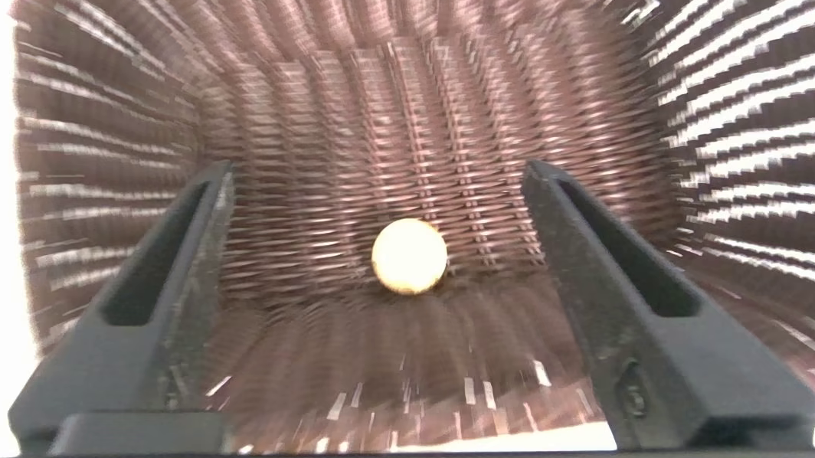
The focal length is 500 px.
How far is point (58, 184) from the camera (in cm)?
19.6
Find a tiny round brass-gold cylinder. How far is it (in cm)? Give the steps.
Location: (409, 256)
Edge pixels: (371, 256), (448, 256)
Span in the image = 448 - 371 = 77 px
Physical span ≈ 3.9 cm
Distance from the camera = focal length × physical span / span in the image = 500 × 3.9 / 77 = 25.3 cm
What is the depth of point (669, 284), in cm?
8.7
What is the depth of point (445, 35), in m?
0.276
